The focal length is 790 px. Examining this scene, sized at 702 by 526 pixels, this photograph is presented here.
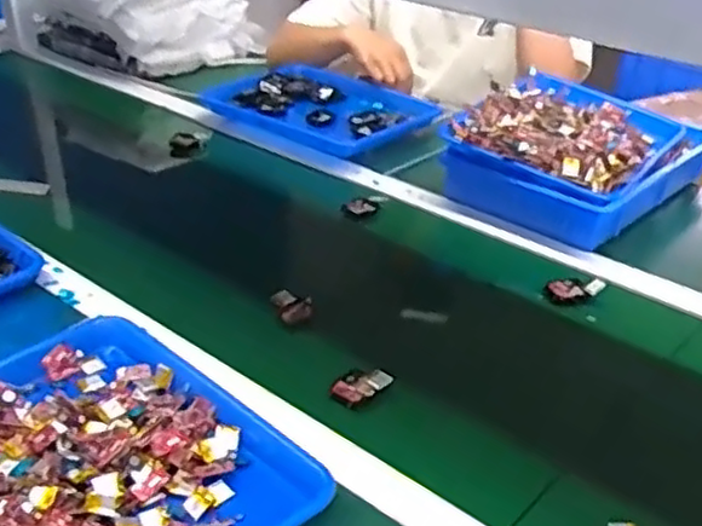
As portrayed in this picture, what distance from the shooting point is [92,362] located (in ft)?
2.398

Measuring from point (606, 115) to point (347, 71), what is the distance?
44.3 centimetres

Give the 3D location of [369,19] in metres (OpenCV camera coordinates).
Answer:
(0.033, -0.409, 1.402)

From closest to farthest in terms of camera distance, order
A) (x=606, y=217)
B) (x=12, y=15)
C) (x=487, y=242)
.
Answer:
1. (x=606, y=217)
2. (x=487, y=242)
3. (x=12, y=15)

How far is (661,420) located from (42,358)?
101.3 cm

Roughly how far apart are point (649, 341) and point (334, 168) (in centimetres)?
49.6

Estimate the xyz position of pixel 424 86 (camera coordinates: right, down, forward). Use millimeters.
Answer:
(126, -299, 1399)

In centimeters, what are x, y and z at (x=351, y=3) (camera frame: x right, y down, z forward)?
(0.2, -45.6, 146.5)

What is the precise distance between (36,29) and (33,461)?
3.738 ft

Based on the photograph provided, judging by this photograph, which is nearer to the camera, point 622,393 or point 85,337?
point 85,337

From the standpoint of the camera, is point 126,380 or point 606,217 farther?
point 606,217

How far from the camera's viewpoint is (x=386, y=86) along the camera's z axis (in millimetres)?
1306

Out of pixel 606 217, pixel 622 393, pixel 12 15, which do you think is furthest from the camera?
pixel 12 15

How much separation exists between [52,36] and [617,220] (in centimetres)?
110.1

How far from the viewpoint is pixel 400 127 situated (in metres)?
1.173

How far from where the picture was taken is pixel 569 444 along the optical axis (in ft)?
4.493

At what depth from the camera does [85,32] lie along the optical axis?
1.482 m

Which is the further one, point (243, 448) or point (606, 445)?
point (606, 445)

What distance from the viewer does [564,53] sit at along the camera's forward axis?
47.33 inches

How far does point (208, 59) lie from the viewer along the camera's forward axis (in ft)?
4.762

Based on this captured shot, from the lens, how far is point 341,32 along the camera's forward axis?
1.322 metres

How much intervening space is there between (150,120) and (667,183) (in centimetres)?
86.6

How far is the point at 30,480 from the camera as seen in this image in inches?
22.58
